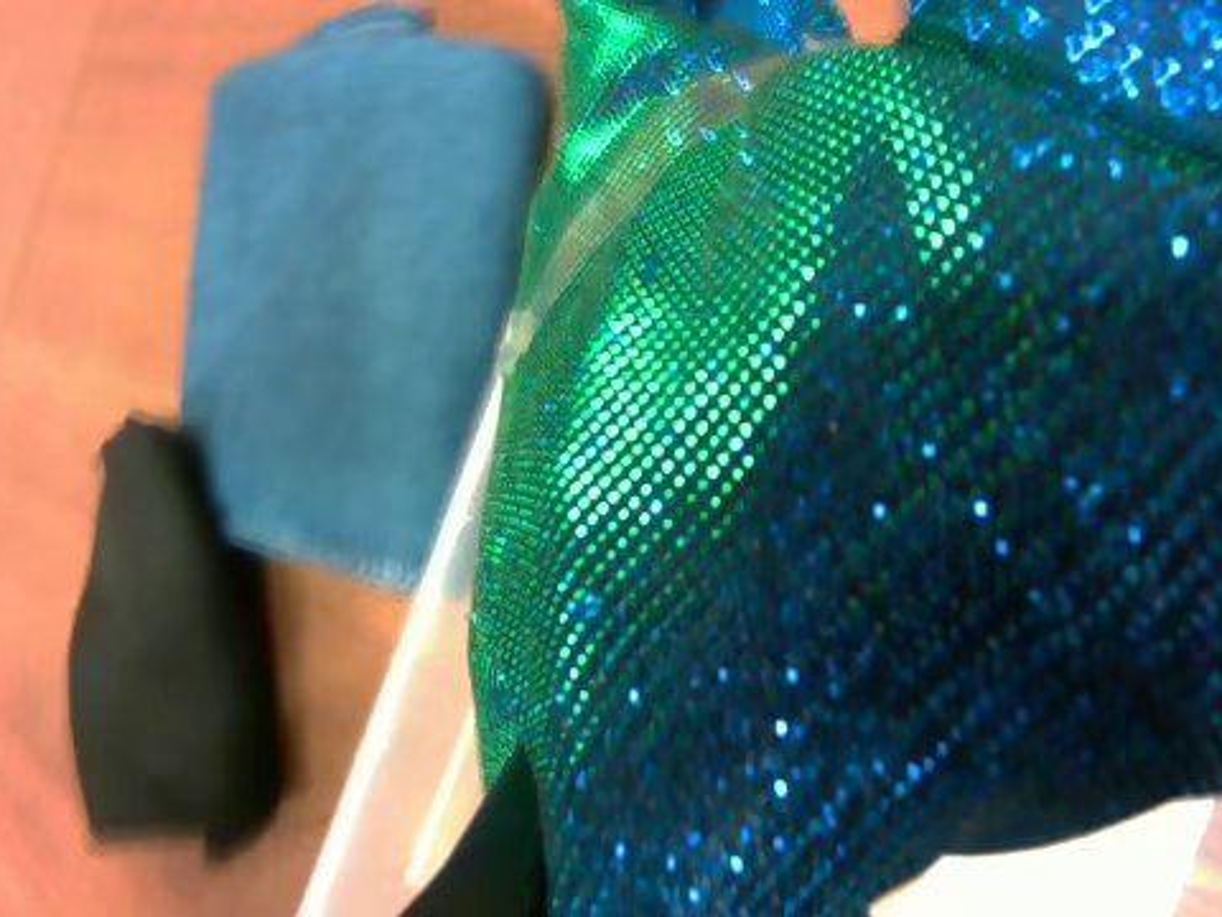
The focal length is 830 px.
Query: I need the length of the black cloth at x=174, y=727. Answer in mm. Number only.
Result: 233
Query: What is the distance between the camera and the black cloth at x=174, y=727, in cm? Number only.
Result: 46.0
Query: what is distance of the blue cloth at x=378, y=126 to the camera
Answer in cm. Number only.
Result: 42.4
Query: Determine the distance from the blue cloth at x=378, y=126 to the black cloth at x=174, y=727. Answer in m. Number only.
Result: 0.348
